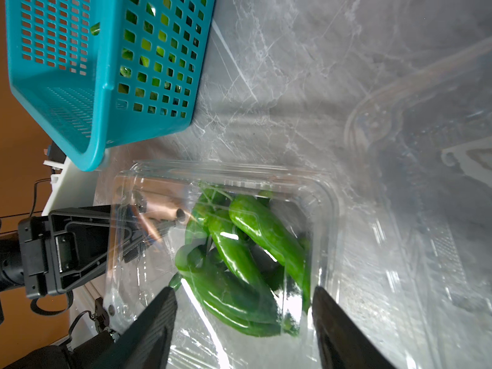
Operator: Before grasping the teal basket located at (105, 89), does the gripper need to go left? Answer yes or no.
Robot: yes
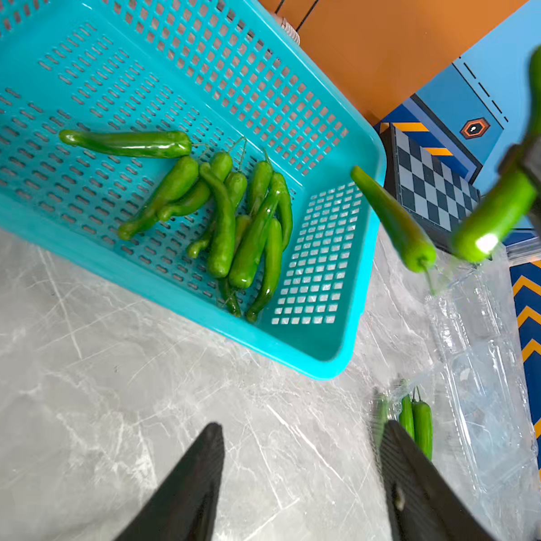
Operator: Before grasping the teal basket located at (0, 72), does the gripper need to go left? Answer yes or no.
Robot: yes
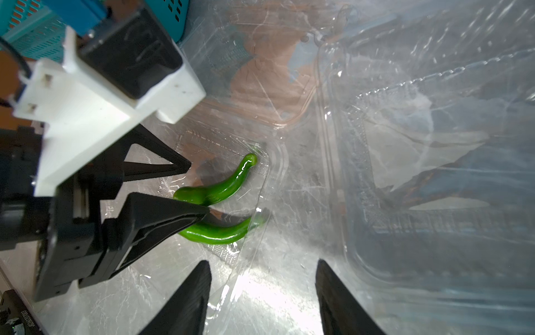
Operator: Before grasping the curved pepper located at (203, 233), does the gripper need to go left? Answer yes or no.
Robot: yes
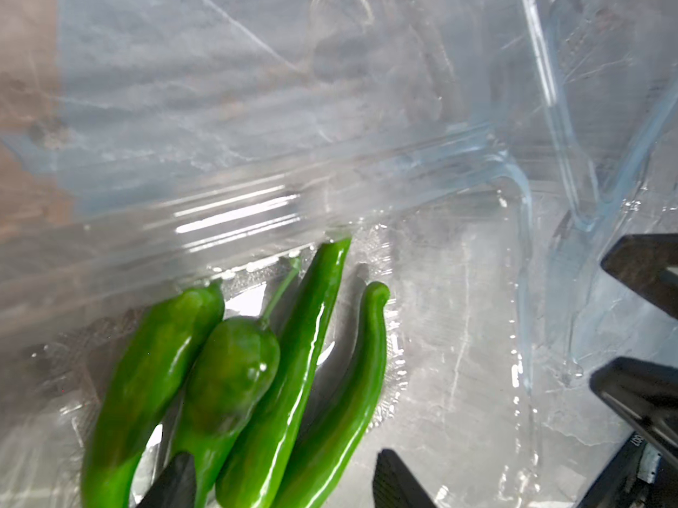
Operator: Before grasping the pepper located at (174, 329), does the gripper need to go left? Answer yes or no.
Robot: yes
